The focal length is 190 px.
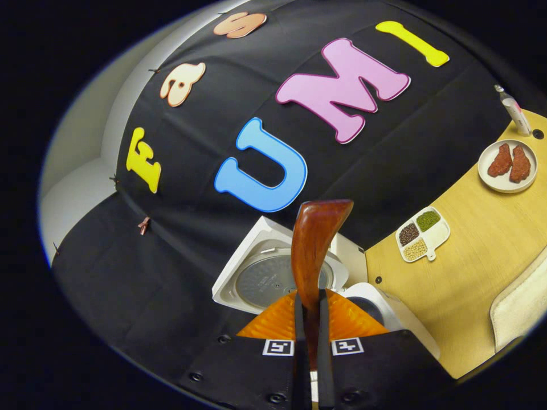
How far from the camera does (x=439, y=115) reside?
12.59 inches

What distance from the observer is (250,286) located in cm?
31.7

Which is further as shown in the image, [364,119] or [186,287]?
[186,287]

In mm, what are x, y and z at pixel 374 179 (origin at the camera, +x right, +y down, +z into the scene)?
(312, -95, 505)

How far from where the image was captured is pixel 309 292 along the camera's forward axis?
0.343ft

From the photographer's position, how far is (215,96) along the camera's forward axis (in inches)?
20.23

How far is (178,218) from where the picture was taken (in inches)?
30.98

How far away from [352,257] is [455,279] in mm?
311

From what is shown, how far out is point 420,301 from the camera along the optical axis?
25.2 centimetres

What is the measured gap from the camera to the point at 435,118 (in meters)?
0.33

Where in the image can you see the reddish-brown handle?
[314,250]

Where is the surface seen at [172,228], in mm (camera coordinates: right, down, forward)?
(-511, 127, 810)

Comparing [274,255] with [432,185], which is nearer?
[274,255]

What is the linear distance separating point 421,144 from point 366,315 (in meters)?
0.58

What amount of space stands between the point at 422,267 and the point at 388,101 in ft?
1.76

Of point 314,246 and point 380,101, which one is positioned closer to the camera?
point 314,246

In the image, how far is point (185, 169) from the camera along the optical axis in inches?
26.21

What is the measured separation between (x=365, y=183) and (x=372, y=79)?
1.274 feet
